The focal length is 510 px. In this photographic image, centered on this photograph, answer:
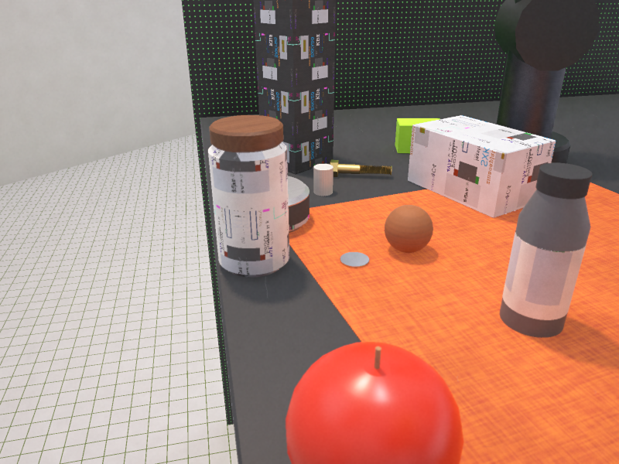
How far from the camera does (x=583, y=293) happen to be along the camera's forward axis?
398 mm

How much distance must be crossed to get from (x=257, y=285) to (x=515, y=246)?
19.7 centimetres

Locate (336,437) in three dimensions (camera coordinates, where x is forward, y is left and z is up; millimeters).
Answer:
(201, -11, -81)

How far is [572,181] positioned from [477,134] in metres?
0.258

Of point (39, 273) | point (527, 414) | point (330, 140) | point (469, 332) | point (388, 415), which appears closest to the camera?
point (388, 415)

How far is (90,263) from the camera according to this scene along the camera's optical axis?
76.87 inches

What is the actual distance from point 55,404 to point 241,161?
4.000 feet

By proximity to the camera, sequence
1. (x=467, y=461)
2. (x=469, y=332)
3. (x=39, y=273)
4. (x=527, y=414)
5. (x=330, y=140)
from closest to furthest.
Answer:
(x=467, y=461), (x=527, y=414), (x=469, y=332), (x=330, y=140), (x=39, y=273)

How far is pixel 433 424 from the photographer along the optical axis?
204 millimetres

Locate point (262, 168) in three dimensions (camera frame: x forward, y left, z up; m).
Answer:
(0.378, 0.035, 0.047)

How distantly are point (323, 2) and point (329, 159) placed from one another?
0.630ft

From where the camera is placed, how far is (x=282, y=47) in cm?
58.7

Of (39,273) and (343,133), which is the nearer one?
(343,133)

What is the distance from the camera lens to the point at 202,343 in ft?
4.990

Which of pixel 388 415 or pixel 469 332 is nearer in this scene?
pixel 388 415

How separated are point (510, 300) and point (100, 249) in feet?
6.435

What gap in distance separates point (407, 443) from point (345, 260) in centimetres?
25.2

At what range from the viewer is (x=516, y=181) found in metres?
0.519

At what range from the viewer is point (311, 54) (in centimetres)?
59.7

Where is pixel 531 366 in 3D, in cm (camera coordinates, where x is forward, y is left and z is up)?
(32.4, -14.1, -8.6)

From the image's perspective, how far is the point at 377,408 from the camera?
0.202 meters

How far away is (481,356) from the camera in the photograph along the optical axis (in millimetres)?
333

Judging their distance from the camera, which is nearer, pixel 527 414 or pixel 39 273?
pixel 527 414
